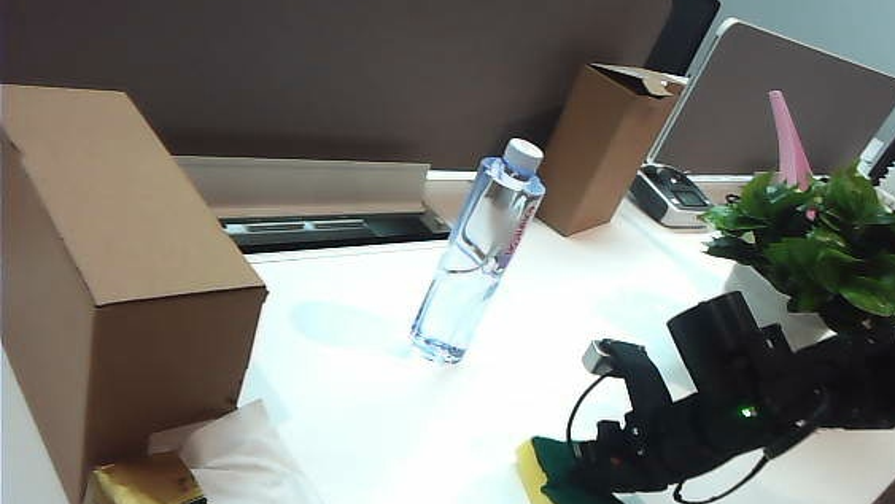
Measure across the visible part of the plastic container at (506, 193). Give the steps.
Real size ≈ 6.0 cm
Opposite edges: (450, 235), (508, 264)
Apparent size = sqrt((508 - 450)^2 + (264 - 235)^2) = 65 px
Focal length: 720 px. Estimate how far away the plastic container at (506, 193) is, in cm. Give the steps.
Depth = focal length * real size / apparent size = 720 * 6.0 / 65 = 66.5 cm
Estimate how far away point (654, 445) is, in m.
0.567
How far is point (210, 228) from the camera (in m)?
0.441
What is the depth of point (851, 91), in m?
1.870
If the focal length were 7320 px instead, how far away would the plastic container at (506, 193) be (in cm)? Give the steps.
Depth = focal length * real size / apparent size = 7320 * 6.0 / 65 = 675.7 cm
